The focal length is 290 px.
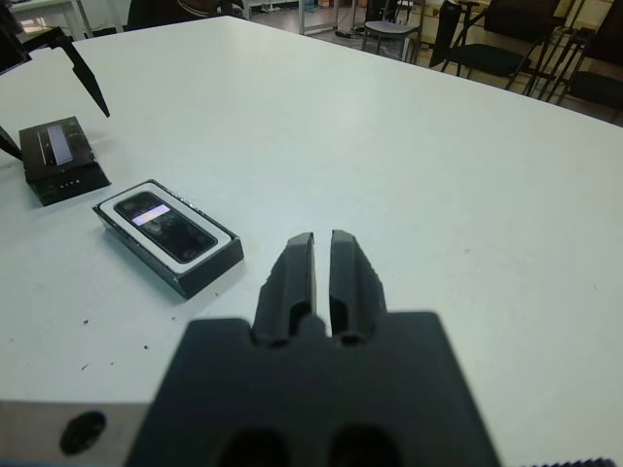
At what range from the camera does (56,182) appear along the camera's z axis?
0.232m

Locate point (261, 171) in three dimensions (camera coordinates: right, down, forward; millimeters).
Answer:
(-60, -78, 287)

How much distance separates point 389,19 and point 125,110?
112.30 inches

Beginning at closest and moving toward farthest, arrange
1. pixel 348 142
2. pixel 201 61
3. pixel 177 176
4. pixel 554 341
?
pixel 554 341 → pixel 177 176 → pixel 348 142 → pixel 201 61

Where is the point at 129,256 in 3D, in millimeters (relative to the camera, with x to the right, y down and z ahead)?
(-136, 5, 205)

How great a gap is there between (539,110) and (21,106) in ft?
2.405

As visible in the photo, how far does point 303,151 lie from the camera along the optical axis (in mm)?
318

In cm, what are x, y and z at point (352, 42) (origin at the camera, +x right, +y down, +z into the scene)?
(33.0, -218.3, 302.6)

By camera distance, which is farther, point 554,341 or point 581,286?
point 581,286

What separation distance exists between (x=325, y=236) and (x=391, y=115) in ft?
0.830

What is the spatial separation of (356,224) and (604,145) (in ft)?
1.294

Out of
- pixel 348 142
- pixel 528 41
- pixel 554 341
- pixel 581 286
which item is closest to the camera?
pixel 554 341

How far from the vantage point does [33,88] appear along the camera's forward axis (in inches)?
16.05

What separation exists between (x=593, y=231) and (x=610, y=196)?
8.3cm

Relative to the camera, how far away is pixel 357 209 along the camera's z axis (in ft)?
0.840

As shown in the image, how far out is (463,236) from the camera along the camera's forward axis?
0.241 meters

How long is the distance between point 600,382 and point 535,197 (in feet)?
0.617

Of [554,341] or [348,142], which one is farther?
[348,142]

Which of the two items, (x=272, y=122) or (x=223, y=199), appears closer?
(x=223, y=199)

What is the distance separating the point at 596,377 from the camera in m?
0.166

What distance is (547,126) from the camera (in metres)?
0.400

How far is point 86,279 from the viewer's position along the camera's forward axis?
188 mm

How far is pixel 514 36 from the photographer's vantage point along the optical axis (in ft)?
5.637
